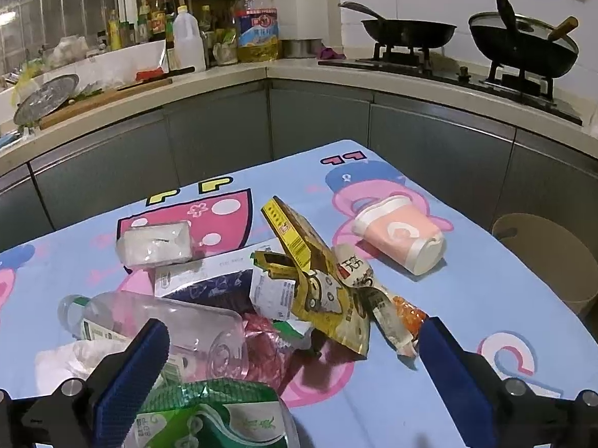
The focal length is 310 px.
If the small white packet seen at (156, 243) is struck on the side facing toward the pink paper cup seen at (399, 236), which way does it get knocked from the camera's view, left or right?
Left
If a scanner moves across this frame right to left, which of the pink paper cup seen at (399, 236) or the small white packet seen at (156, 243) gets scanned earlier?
The pink paper cup
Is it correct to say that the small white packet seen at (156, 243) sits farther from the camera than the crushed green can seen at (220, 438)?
Yes
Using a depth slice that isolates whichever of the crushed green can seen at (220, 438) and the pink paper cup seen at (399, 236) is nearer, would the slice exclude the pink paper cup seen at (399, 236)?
Yes
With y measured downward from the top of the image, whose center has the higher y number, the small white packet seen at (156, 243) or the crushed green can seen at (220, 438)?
The crushed green can
